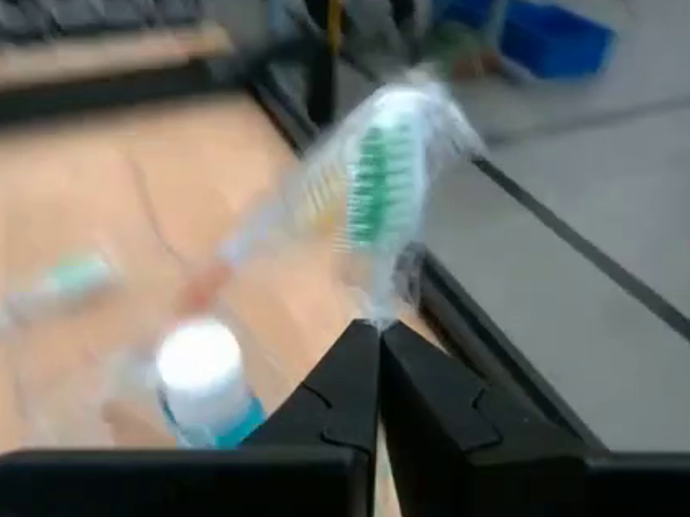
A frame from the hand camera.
**I want to know how far the green-bristled toothbrush located at (373, 173) is from the camera.**
10.5 cm.

**Can you estimate how far the green-bristled toothbrush located at (373, 173) is from the surface at (306, 432)?**
5.8 cm.

**What's the z-distance of the surface at (551, 448) from the camera?**
5.7 cm.

**Depth of the surface at (138, 393) from the viewer?**
23.3 cm.

**How far is the surface at (598, 409) to the surface at (615, 141)?**
135.4 cm.

**How far is the surface at (615, 141) from me, looking through this camera?**
216.7 cm.

**what depth is the surface at (306, 432) at**
6.1 cm.

